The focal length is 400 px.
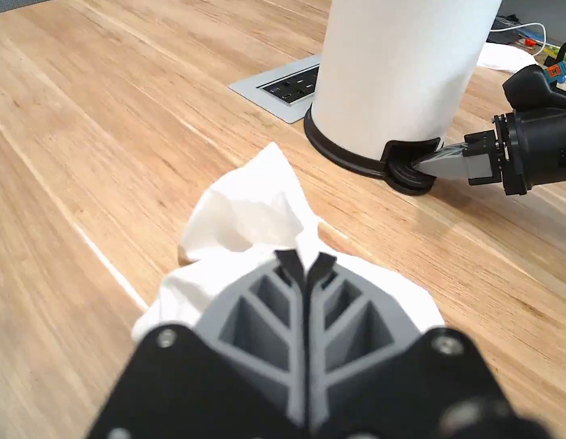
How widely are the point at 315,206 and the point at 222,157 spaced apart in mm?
117

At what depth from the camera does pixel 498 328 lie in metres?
0.318

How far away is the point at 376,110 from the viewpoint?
1.267ft

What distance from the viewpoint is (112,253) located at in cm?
32.6

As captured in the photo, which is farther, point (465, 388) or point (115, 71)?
point (115, 71)

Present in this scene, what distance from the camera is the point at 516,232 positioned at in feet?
1.318

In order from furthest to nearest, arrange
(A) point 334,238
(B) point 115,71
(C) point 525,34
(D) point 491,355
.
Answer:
(C) point 525,34
(B) point 115,71
(A) point 334,238
(D) point 491,355

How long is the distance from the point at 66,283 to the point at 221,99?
11.98 inches

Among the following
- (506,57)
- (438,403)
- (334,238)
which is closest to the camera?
(438,403)

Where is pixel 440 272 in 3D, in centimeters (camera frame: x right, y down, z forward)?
(14.2, 5.1, 35.3)

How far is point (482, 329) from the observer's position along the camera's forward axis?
1.039 ft

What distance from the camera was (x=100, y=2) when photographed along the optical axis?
71.0 centimetres

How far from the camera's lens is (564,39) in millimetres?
956

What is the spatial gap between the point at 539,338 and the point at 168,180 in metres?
0.367

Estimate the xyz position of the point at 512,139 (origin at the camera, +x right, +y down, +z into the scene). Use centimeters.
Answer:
(20.7, -6.8, 32.7)

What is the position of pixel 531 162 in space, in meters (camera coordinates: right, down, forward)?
(0.223, -0.046, 0.326)

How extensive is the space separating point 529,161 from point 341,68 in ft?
0.660

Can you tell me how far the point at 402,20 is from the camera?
318mm

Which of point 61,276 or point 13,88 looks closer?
point 61,276

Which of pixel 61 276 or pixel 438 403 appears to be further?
pixel 61 276

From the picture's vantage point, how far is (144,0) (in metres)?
0.747

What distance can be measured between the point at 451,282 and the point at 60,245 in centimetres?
33.5

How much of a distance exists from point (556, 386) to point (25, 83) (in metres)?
0.664
